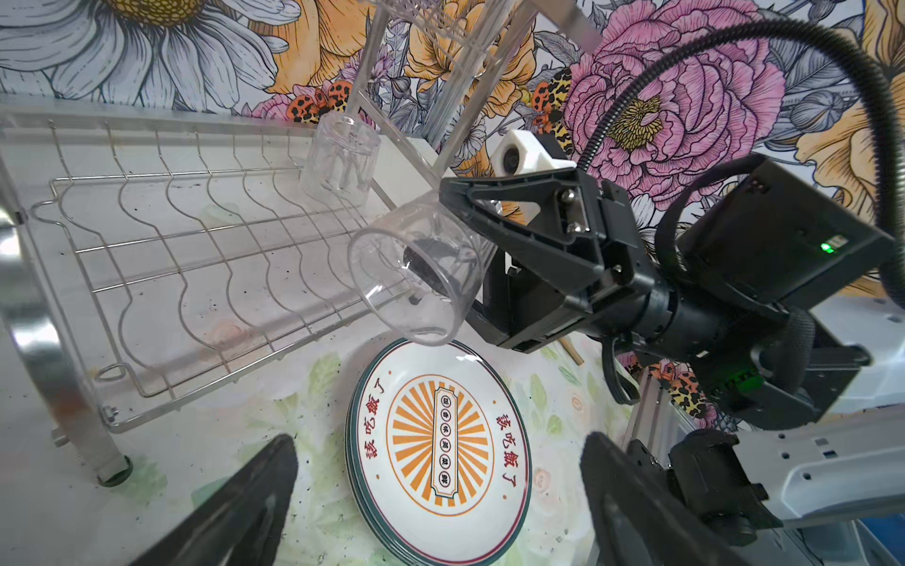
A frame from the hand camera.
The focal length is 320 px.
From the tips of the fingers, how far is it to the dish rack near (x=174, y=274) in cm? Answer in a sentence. The Euclidean distance from the gripper fingertips to the dish rack near (x=174, y=274) is 33.6 cm.
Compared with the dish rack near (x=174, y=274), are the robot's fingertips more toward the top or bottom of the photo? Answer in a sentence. The robot's fingertips are closer to the bottom edge than the dish rack near (x=174, y=274).
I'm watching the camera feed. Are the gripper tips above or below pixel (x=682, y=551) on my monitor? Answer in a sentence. In the shot, the gripper tips are above pixel (x=682, y=551).
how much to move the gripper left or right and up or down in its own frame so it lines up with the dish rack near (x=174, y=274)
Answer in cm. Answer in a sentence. To line the gripper up with the dish rack near (x=174, y=274) in its own frame, it should move 25.3 cm to the left and 5.1 cm down.
